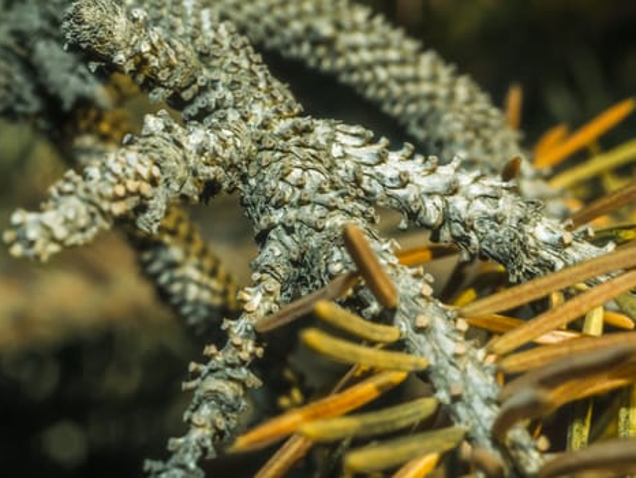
i need the depth for the orange pine needle @ column 318, row 410
I need it in inches. Answer in JSON.
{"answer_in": 3.7}

Depth of the surface at column 294, row 242 from the viewer (inches)? Answer in JSON.
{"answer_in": 3.9}

what depth is the surface at column 244, row 329 at
I need it in inches. Answer in JSON.
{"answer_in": 3.7}

How far away does the surface at column 163, row 152 sit from the point where this was shot (inches)? Answer in JSON.
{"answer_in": 3.7}

i need the depth for the surface at column 275, row 276
I need it in inches. Answer in JSON.
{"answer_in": 3.8}

